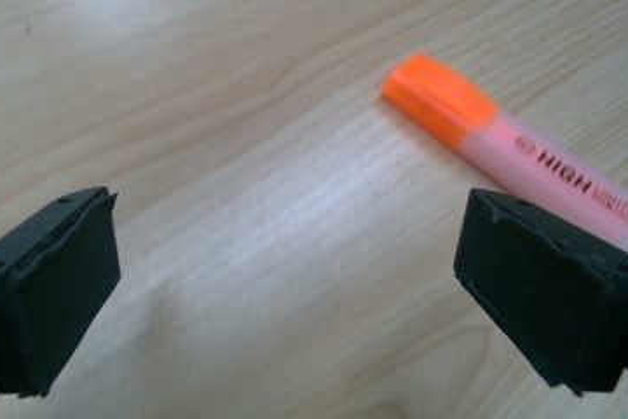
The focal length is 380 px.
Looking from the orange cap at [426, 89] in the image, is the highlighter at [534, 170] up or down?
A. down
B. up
A
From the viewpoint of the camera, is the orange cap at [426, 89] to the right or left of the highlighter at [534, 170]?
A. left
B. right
A
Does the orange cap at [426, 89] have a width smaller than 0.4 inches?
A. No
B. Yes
A
